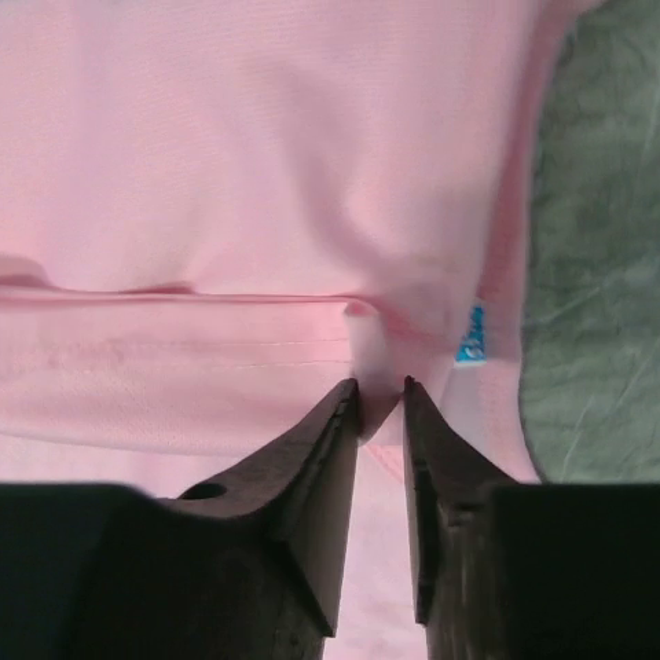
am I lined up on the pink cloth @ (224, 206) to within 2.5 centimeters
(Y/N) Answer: N
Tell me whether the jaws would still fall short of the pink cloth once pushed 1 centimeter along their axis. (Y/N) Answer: Y
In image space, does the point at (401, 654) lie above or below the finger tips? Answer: below
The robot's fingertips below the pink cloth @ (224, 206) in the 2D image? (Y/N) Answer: Y
